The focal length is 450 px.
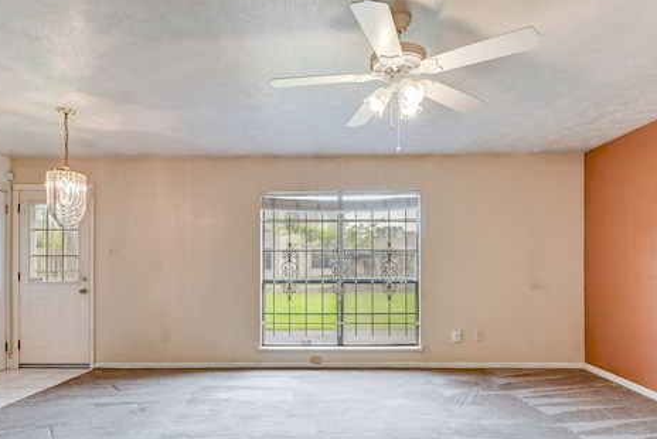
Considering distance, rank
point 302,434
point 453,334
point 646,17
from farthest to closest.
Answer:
1. point 453,334
2. point 302,434
3. point 646,17

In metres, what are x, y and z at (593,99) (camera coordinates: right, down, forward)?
(1.98, -0.89, 3.23)

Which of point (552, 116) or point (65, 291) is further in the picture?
point (65, 291)

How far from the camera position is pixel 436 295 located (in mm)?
5011

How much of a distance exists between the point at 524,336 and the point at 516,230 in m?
1.21

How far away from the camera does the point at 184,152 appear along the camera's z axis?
5071mm

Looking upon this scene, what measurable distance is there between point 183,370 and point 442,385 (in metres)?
2.84

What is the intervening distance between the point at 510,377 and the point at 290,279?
8.89 feet

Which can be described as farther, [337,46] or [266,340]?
[266,340]

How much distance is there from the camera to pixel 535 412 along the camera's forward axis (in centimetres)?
344

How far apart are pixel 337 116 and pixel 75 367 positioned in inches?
164

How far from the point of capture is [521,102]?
3327 mm

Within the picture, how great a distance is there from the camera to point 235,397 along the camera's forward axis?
13.4 feet

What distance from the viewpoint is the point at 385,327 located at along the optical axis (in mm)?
5834

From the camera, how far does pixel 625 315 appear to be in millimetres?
4104

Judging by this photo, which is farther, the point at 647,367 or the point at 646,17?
the point at 647,367

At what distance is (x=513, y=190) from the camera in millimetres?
5008

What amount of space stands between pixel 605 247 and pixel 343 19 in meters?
3.82

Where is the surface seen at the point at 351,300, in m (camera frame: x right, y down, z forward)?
(0.29, 0.98, 5.37)

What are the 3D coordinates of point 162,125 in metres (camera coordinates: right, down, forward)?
(-1.42, -0.81, 4.05)

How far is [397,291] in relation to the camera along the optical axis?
540 cm

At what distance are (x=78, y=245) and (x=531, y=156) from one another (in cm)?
529

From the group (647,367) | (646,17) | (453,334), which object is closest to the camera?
(646,17)
